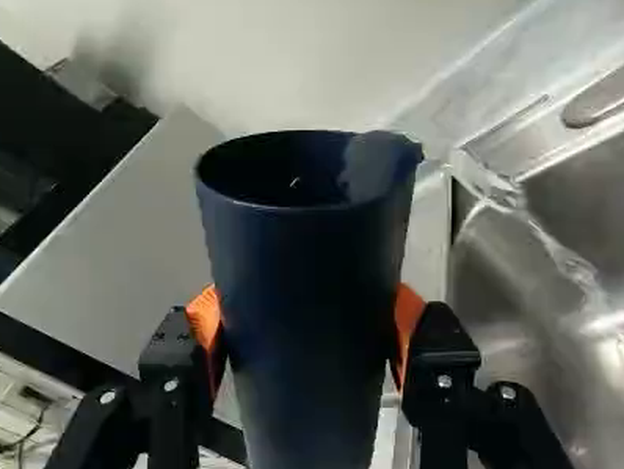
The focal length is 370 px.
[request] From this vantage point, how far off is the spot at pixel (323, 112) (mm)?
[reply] 560 millimeters, roughly.
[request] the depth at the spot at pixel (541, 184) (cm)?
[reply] It's roughly 38.2 centimeters from the lens.
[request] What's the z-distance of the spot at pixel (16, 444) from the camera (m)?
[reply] The depth is 0.745 meters.
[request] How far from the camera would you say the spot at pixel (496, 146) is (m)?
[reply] Roughly 0.447 meters.
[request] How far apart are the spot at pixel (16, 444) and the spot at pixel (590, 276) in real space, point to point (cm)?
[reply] Just about 102.8 centimeters.
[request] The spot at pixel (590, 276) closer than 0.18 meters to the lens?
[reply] No.
